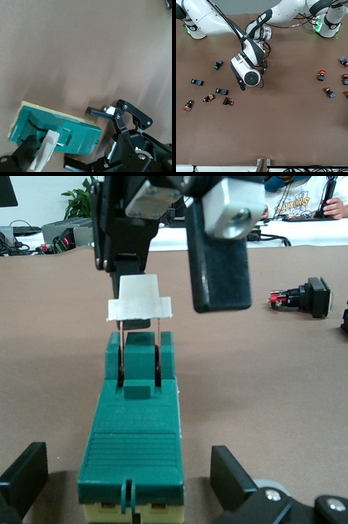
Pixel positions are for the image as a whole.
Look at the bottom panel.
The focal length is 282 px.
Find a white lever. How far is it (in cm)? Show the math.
Position in the image: (139, 304)
Edges: (138, 275), (140, 320)
Apparent span = sqrt((140 - 138)^2 + (320 - 275)^2) = 45 px
Real span: about 3.0 cm
Distance from the camera = focal length * real span / apparent span = 282 * 3.0 / 45 = 18.8 cm
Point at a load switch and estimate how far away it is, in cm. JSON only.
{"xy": [132, 444], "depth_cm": 12.5}
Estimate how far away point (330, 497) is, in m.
0.098
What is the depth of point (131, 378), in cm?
16.3
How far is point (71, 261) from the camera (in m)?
0.607
